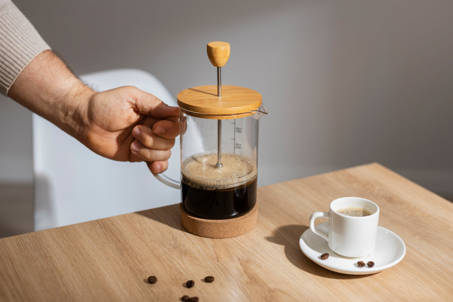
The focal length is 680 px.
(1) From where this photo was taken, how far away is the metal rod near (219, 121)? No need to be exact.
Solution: 84cm
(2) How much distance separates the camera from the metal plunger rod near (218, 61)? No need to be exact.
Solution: 84cm
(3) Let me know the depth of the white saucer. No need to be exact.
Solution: 79cm
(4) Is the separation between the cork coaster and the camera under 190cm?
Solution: yep
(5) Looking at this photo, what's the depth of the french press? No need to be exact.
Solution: 86cm
